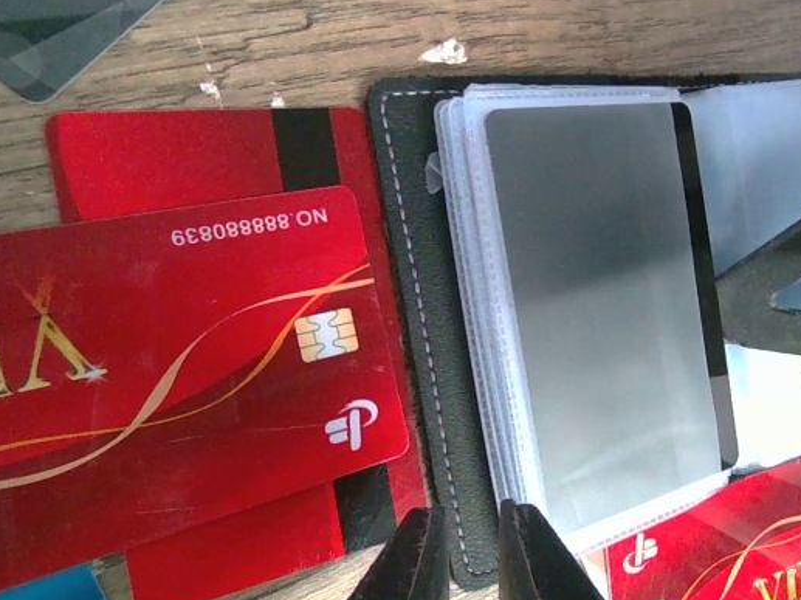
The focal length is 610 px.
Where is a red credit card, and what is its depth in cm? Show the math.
Position in the image: (183, 365)
Endpoints: (144, 216), (190, 526)
Apparent size = √((190 − 144)² + (526 − 216)²) = 313 px
Real size ≈ 5.4 cm
Depth = focal length × real size / apparent size = 610 × 5.4 / 313 = 10.5 cm
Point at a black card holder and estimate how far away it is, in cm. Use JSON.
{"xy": [400, 104], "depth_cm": 11.9}
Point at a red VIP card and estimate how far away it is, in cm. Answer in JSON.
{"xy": [121, 160], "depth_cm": 10.1}
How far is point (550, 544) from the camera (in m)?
0.076
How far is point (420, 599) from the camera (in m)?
0.065
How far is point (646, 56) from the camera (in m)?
0.150
